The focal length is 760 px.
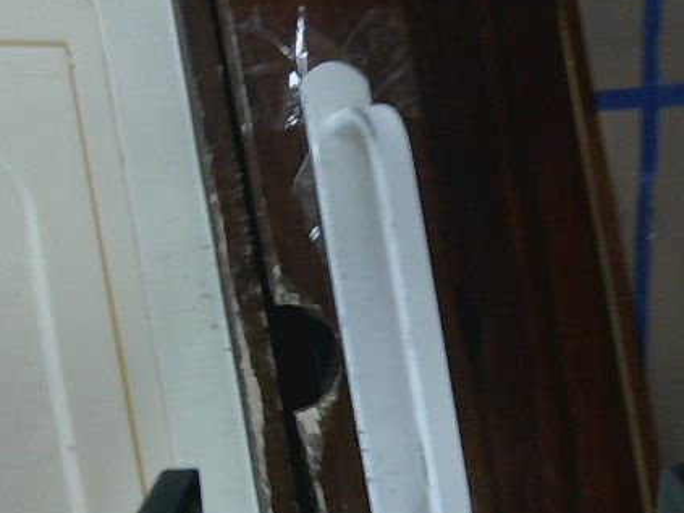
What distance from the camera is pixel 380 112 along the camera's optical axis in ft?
0.857

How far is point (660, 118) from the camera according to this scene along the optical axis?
1.113ft

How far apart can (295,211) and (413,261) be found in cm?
4.9

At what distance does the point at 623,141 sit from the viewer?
1.172ft

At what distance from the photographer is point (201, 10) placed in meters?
0.279

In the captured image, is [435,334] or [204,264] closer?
[435,334]

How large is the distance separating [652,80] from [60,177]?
0.254 m

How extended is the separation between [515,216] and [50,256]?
0.193 m

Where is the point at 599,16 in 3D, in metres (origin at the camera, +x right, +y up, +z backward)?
(0.122, 0.114, -0.360)

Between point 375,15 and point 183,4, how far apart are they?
0.245 feet

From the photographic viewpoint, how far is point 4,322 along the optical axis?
0.245m

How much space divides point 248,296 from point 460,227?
100 mm

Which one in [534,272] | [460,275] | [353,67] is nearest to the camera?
[353,67]

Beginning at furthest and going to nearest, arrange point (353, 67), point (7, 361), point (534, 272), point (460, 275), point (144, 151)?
point (534, 272), point (460, 275), point (353, 67), point (144, 151), point (7, 361)

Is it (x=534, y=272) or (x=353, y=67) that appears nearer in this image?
(x=353, y=67)

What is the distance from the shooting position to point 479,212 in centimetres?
32.7

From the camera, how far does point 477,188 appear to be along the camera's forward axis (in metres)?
0.328

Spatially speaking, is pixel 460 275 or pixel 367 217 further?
pixel 460 275

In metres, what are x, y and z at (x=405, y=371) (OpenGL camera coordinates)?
(0.023, -0.042, -0.273)

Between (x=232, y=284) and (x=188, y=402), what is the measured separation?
4.4cm

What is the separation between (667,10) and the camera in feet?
1.080

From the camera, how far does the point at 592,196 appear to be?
0.359 m

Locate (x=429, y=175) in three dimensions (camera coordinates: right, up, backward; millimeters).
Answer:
(35, 33, -306)
